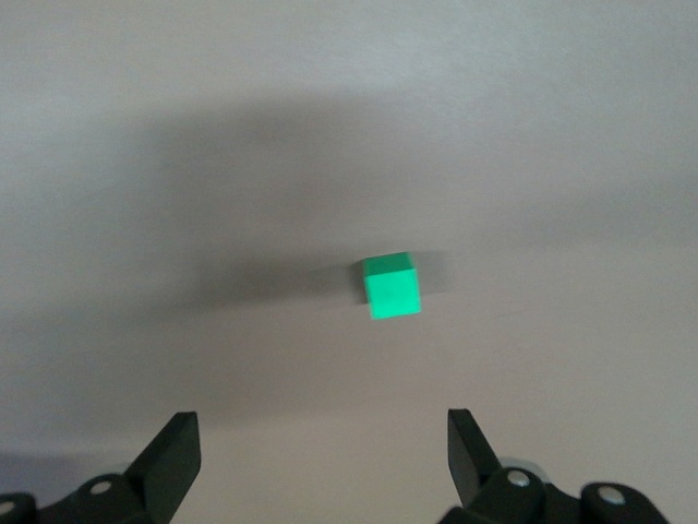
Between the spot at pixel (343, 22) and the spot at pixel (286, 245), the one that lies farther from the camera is the spot at pixel (286, 245).
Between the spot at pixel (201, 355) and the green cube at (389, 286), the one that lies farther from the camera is the spot at pixel (201, 355).
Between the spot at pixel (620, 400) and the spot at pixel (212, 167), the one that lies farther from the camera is the spot at pixel (620, 400).
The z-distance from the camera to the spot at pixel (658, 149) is 11.8 in.
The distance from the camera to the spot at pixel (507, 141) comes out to 11.8 in.
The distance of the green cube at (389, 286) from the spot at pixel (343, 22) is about 7.0 in.
